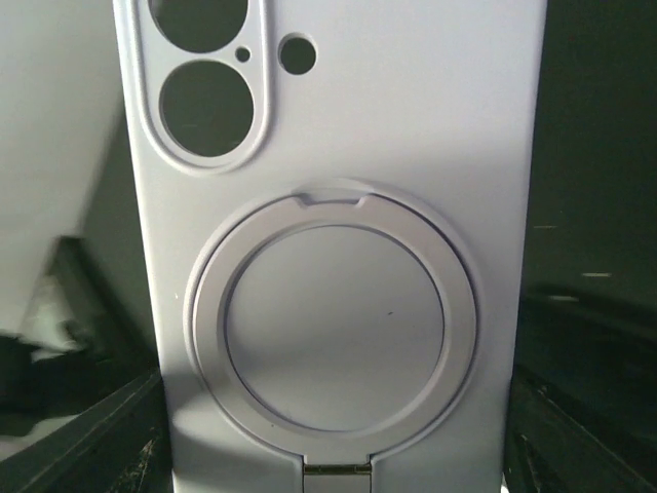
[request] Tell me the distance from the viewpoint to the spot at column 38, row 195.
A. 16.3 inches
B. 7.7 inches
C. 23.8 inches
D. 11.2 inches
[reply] C
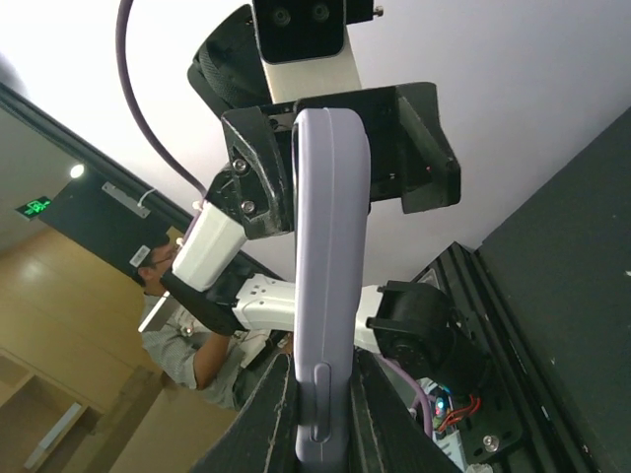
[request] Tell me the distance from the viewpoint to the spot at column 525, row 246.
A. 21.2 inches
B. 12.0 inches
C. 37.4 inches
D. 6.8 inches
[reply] A
